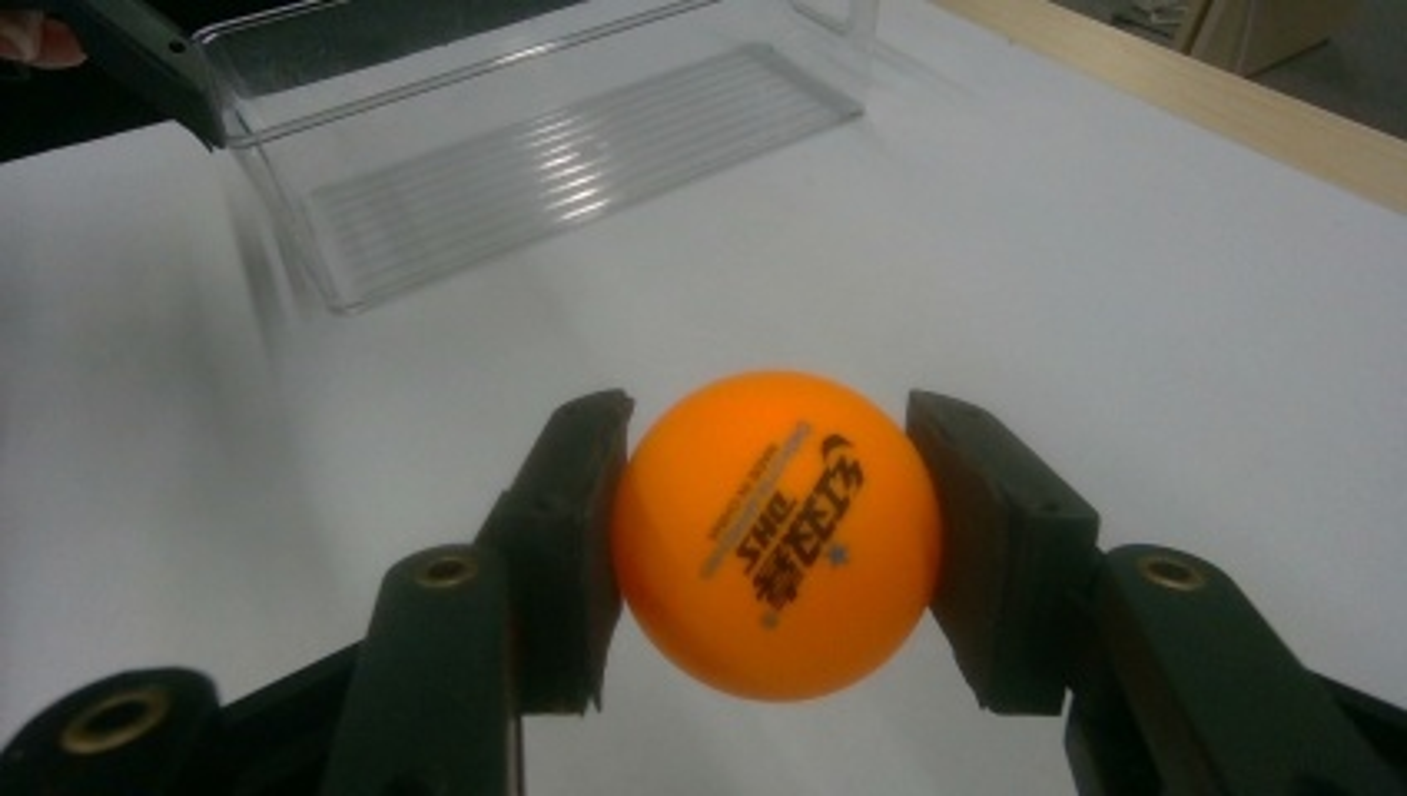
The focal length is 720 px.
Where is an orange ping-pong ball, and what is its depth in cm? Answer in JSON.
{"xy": [774, 519], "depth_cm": 7.5}
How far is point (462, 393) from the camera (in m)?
0.243
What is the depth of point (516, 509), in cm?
7.1
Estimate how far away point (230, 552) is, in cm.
20.9
